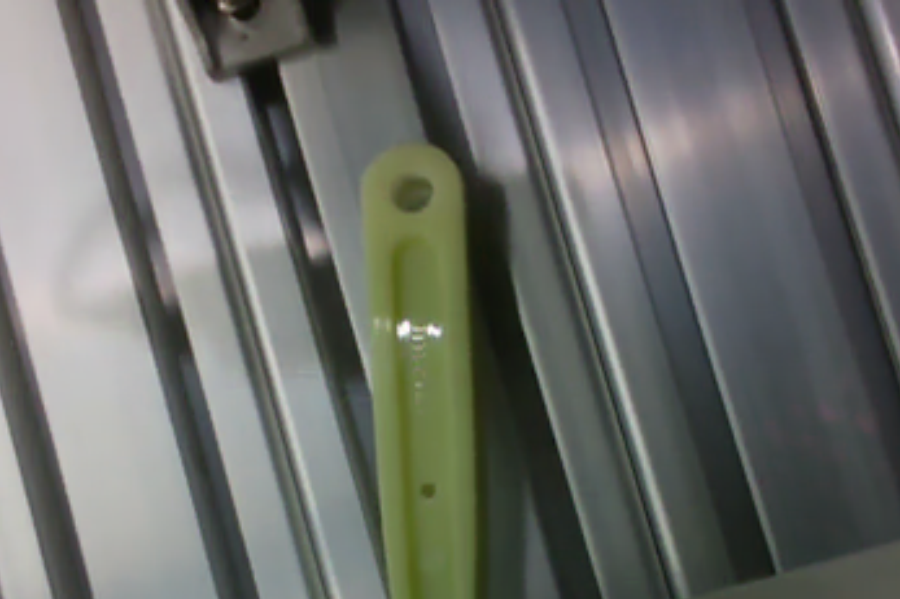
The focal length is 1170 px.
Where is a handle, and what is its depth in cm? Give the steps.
Position in the image: (426, 468)
Edges: (379, 484), (477, 479)
Size in pixels = sqrt((477 - 379)^2 + (484 - 479)^2) = 98 px
True size: about 2.3 cm
Depth = focal length * true size / size in pixels = 1170 * 2.3 / 98 = 27.5 cm
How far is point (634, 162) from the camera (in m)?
0.28
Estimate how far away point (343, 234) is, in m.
0.28
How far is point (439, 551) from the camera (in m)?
0.27
